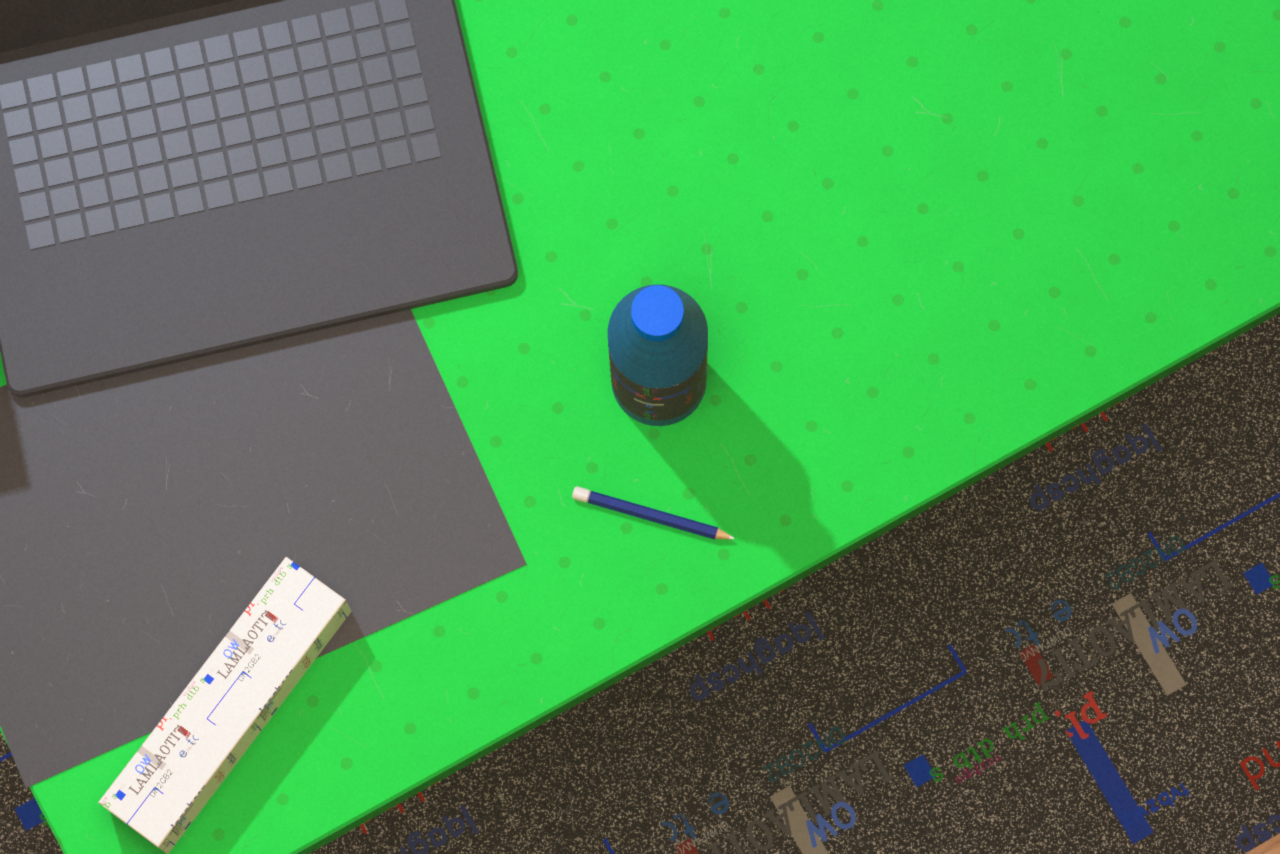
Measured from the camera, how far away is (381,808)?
6.505ft

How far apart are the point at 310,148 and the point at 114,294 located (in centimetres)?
15.3

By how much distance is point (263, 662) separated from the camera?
76.92 inches

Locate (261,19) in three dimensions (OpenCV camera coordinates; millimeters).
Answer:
(-241, -259, 2079)

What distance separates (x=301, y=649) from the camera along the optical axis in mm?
1955

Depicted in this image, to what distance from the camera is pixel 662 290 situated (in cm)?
188.1

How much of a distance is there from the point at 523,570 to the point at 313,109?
0.323m

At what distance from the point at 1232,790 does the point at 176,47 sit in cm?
119.8

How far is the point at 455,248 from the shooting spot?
2042 millimetres

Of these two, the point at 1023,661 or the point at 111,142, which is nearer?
the point at 111,142

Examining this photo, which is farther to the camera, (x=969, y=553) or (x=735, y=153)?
(x=969, y=553)

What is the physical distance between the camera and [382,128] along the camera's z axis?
206.0 cm

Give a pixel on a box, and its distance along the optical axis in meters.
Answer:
(226, 705), 1.948 meters

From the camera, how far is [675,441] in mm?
2025

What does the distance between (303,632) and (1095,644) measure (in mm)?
1041

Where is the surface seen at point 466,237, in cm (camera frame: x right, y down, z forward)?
(-10.8, -11.8, 204.4)

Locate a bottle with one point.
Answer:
(658, 354)

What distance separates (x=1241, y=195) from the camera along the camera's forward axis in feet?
6.751

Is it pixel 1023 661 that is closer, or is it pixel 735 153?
pixel 735 153
